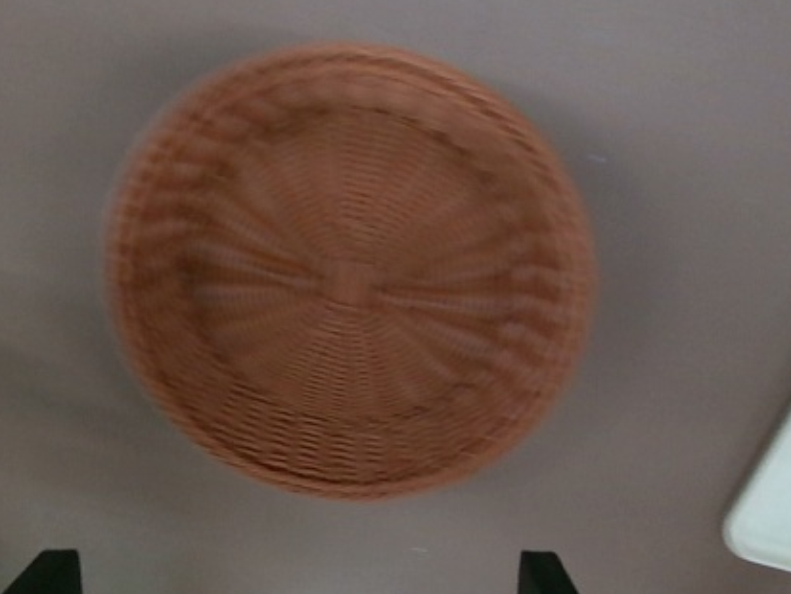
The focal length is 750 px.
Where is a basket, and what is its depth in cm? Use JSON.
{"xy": [349, 274], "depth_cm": 48.8}
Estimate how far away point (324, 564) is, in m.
0.608
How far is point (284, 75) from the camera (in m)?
0.406
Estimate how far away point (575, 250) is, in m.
0.429
